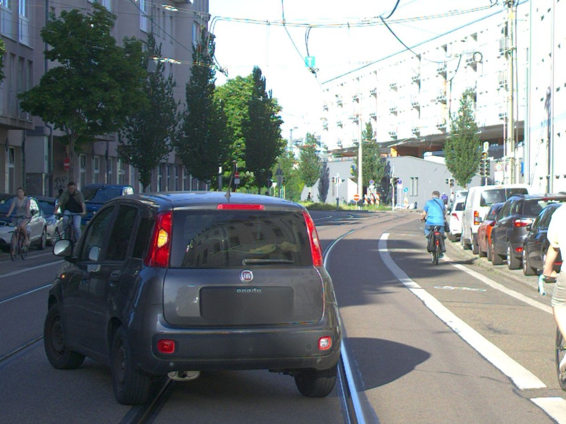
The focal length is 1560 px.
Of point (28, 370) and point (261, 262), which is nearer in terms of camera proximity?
point (261, 262)

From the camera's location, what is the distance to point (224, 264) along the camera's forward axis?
423 inches

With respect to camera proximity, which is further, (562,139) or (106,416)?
(562,139)

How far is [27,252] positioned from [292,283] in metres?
28.0

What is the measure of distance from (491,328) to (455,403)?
703 centimetres

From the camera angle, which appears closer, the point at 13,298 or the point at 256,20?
the point at 13,298

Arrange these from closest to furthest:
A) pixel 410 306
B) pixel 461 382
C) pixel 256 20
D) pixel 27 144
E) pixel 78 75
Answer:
pixel 461 382, pixel 410 306, pixel 256 20, pixel 78 75, pixel 27 144

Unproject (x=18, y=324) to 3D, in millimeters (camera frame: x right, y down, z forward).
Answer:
(-3021, 1276, 17902)

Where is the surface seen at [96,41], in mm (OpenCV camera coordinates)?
(-6491, -5921, 54637)

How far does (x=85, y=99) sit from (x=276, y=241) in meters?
43.4

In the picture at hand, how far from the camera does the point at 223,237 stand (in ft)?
35.4

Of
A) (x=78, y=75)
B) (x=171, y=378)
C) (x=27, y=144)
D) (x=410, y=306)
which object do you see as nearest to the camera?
(x=171, y=378)

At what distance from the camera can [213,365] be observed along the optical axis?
34.7 ft

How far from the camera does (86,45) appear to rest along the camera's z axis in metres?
54.1

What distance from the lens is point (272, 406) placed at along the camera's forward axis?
11.3m

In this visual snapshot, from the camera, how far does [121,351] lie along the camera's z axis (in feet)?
36.7

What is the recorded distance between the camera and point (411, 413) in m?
11.1

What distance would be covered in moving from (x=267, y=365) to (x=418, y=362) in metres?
4.04

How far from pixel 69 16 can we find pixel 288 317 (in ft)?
154

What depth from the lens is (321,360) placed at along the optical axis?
10.7m

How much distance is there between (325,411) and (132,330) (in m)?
1.49

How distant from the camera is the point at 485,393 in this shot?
1228 centimetres

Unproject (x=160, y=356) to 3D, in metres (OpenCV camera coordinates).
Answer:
(-0.83, 0.97, 10.59)
